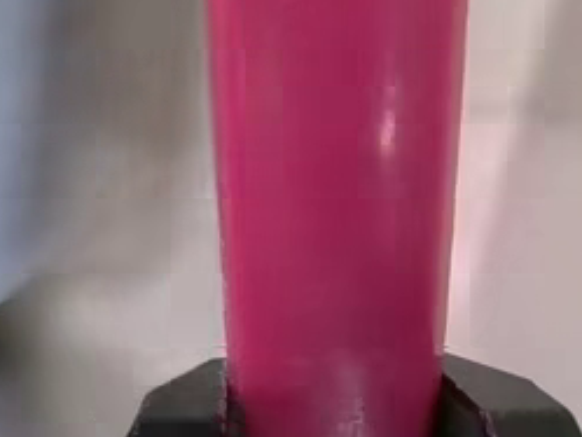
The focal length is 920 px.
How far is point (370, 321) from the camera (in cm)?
8.0
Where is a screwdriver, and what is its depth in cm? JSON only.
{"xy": [337, 103], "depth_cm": 7.2}
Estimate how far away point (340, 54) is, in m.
0.070
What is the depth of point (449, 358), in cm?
10.1
